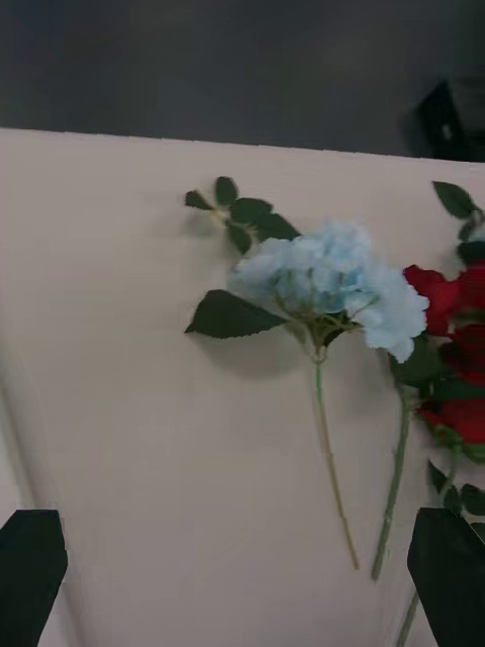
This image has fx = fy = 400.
Query: Is pixel <149, 236> at less than 25 in from the camera?
Result: Yes
Query: what's the real distance pixel <204, 443> to pixel <411, 396>
A rough figure will do. Answer in a sentence.
Result: A straight line from pixel <204, 443> to pixel <411, 396> would be 9 in long.
Query: Which one is deeper in the image, pixel <204, 443> or pixel <187, 36>? Answer in a sentence.
Result: Comparing pixel <204, 443> and pixel <187, 36>, the more distant object is pixel <187, 36>.
Query: Give me the depth of pixel <132, 494>. A rough figure will do. Answer in a sentence.
Result: The distance from the camera to pixel <132, 494> is 11 in.
Query: please estimate depth for pixel <411, 396>
A rough figure will do. Answer in a sentence.
Result: The range from the camera to pixel <411, 396> is 17 in.
